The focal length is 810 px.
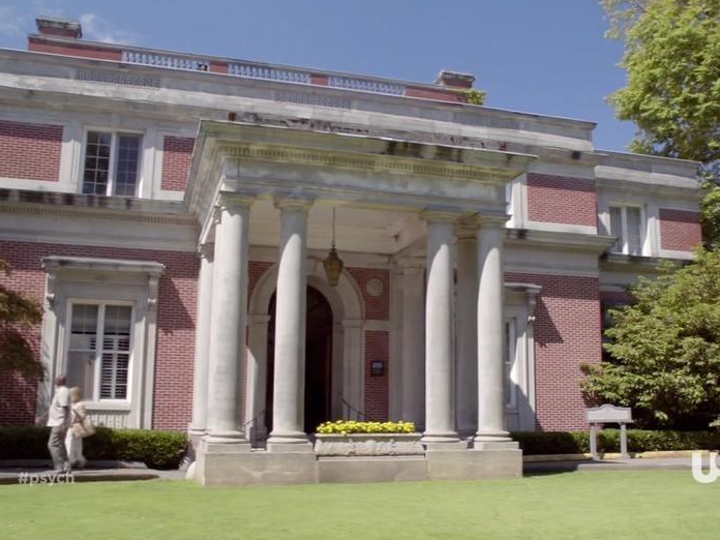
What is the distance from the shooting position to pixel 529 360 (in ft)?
72.0

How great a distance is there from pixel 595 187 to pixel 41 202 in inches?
596

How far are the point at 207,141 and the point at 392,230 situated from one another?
5.94 metres

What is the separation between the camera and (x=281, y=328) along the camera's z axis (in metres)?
14.0

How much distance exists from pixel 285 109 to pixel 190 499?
40.2ft

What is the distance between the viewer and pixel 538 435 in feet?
65.9

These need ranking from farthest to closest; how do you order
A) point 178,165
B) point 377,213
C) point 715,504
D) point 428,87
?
point 428,87 → point 178,165 → point 377,213 → point 715,504

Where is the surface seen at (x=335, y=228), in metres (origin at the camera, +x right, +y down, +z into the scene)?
(-0.56, -0.97, 18.78)

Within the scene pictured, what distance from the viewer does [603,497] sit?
11.8 m

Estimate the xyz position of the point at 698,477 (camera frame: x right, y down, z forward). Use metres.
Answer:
(6.24, 3.82, 14.56)

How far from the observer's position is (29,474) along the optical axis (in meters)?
14.4

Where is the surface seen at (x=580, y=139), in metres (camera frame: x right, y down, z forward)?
(6.58, -3.90, 23.74)

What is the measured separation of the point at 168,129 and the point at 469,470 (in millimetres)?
11549

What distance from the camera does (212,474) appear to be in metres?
13.2

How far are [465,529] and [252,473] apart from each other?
5366mm

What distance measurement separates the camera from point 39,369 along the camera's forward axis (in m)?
16.9

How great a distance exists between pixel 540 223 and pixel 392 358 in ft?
19.2

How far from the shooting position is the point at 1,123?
19.6 metres

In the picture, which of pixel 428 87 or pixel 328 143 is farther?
pixel 428 87

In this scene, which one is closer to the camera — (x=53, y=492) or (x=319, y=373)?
(x=53, y=492)

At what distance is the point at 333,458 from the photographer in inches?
557

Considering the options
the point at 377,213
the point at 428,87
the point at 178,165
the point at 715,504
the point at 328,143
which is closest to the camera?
the point at 715,504

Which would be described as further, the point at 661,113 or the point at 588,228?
the point at 661,113
